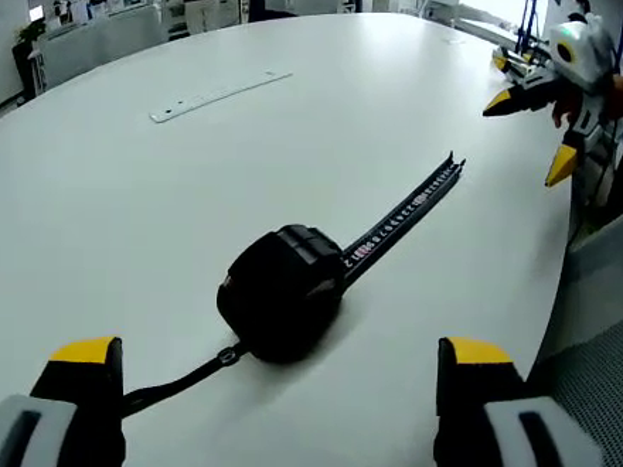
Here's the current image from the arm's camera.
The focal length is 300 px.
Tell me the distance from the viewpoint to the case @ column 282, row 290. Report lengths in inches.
Close to 6.2 in.
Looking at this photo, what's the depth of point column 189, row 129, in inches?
Approximately 15.7 in.
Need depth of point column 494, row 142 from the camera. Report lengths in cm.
Somewhere near 43.5 cm.
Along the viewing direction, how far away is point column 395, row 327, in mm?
The camera is 226 mm from point column 395, row 327.
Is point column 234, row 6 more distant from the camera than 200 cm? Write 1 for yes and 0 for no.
1
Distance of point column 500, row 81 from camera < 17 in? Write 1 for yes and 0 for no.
0
